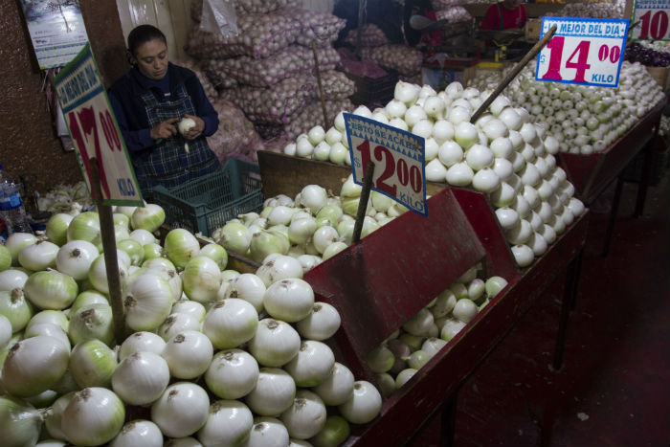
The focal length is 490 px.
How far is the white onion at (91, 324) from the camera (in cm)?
120.4
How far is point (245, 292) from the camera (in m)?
1.365
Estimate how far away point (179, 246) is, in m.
1.670
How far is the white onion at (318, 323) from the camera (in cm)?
133.5
